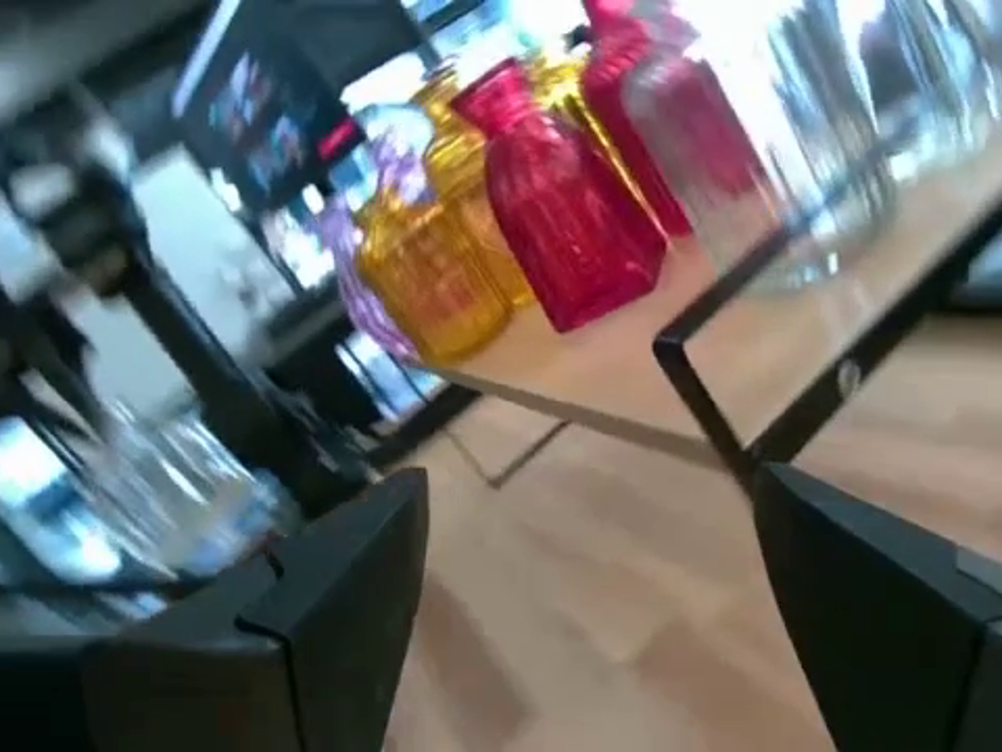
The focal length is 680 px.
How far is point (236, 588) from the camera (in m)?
0.07
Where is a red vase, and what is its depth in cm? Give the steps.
Location: (585, 239)
Opposite edges: (491, 71), (621, 305)
Size in pixels = √((621 − 491)² + (305 − 71)²) = 268 px
Physical size ≈ 11.1 cm
Distance from the camera = focal length × physical size ÷ size in pixels = 680 × 11.1 ÷ 268 = 28.2 cm
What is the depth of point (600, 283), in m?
0.29
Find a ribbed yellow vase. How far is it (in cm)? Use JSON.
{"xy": [552, 65], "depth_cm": 38.0}
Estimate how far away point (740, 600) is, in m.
0.32
